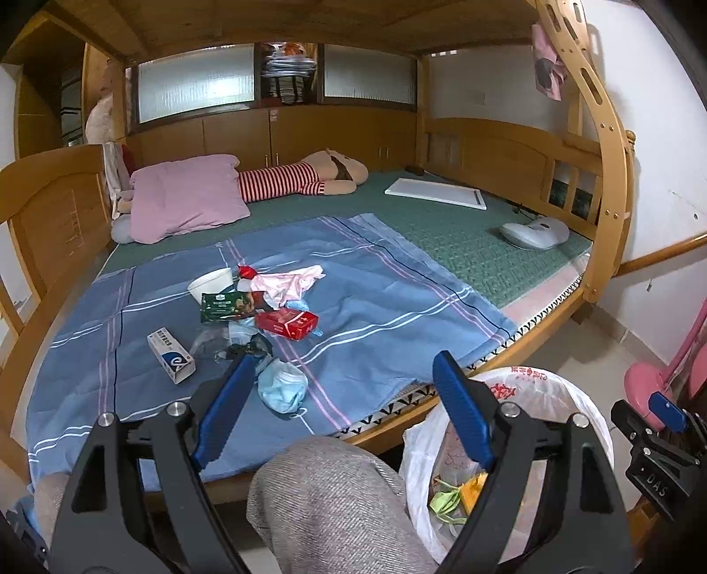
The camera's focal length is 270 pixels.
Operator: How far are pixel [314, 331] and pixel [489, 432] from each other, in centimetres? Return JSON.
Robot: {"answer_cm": 40.6}
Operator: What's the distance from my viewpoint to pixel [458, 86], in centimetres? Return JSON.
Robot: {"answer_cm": 132.4}
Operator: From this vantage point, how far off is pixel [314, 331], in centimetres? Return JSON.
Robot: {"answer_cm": 45.8}
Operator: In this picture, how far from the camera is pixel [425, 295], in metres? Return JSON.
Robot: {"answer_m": 0.539}
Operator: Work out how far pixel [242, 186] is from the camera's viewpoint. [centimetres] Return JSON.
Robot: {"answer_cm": 111.1}
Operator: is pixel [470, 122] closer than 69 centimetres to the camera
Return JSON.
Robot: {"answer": false}
